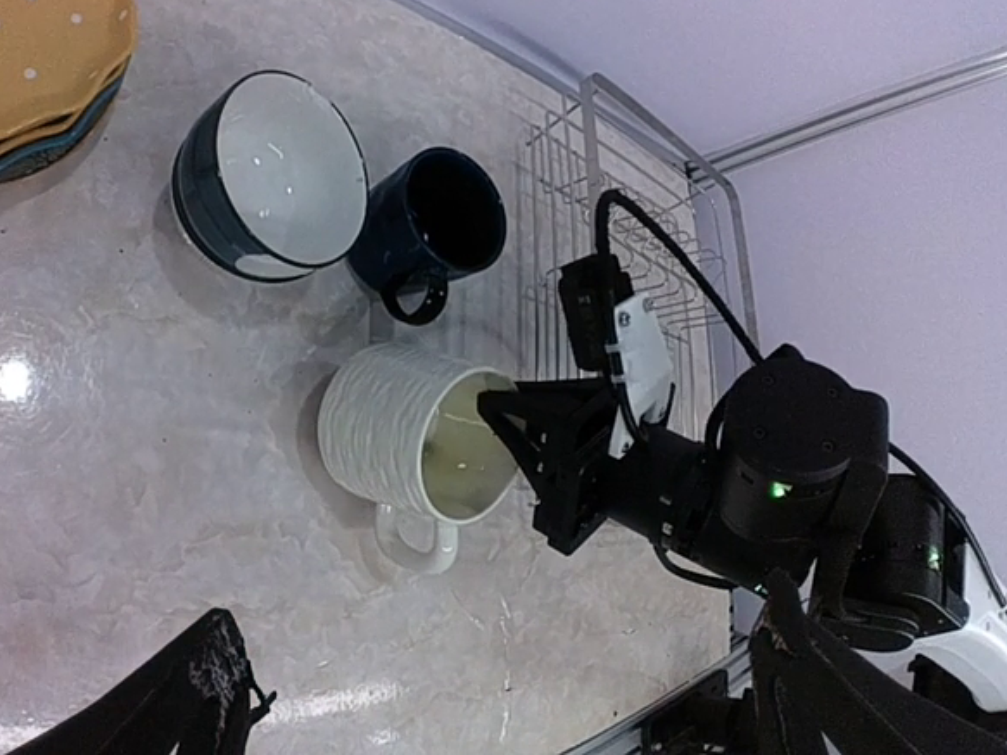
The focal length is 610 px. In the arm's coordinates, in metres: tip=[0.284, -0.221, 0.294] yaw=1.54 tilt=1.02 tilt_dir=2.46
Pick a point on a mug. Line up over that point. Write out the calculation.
Mug: pixel (405, 436)
Where the gripper would land: (138, 543)
Offset right in the image: about 0.112 m
Offset up in the image: about 0.065 m
Image right, in the arm's axes = (cos(yaw), sin(yaw)) = (cos(1.54), sin(1.54)) = (0.031, 1.000)
Image up, in the arm's axes = (-sin(yaw), cos(yaw)) = (-1.000, 0.031)
Move = offset right * image right + offset up * image up = 0.112 * (0.031, 1.000) + 0.065 * (-1.000, 0.031) = (-0.062, 0.114) m
New position = tip + move = (0.284, -0.221) + (-0.062, 0.114) = (0.222, -0.107) m
Length of the move = sqrt((-0.062)^2 + 0.114^2) = 0.130 m
Lined up before the move (within 0.02 m)? 0.130 >= 0.02, so no
